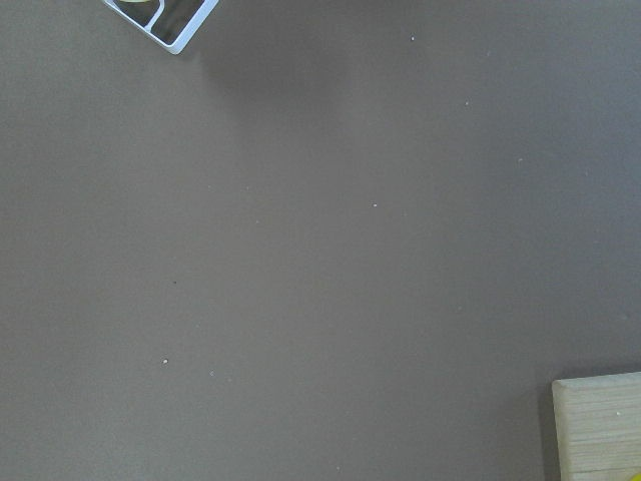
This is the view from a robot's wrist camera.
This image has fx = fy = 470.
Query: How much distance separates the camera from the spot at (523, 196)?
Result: 14.2 inches
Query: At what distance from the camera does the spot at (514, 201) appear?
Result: 14.2 inches
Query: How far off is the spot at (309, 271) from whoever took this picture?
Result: 14.4 inches
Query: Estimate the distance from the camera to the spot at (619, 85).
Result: 14.2 inches
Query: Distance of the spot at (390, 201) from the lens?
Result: 14.4 inches
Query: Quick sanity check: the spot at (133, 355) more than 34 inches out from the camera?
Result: nope
